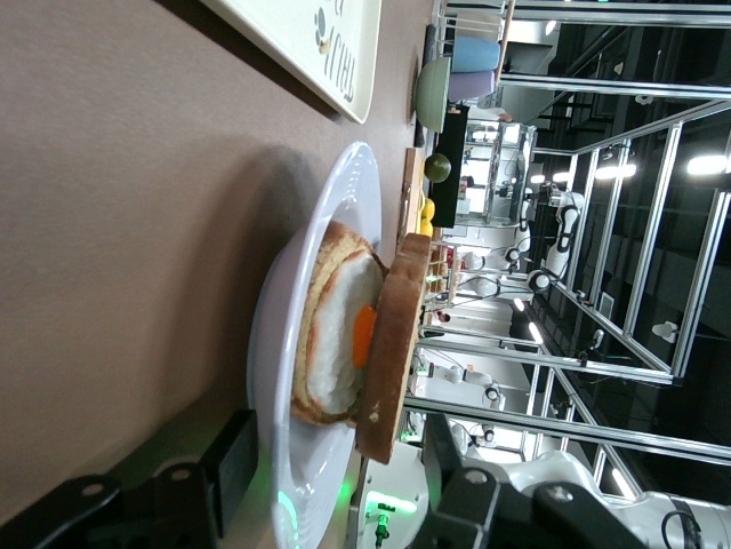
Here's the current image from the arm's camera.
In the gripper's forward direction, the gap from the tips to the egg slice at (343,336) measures 0.063 m.
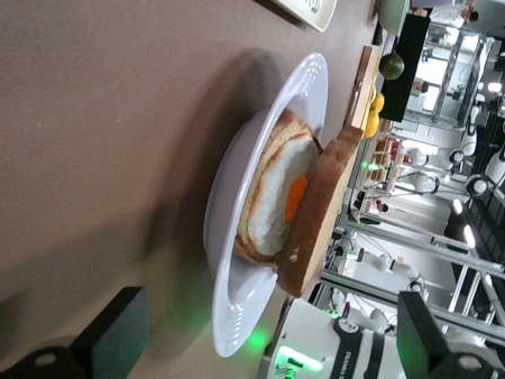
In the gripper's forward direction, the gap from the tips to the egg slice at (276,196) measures 0.127 m.
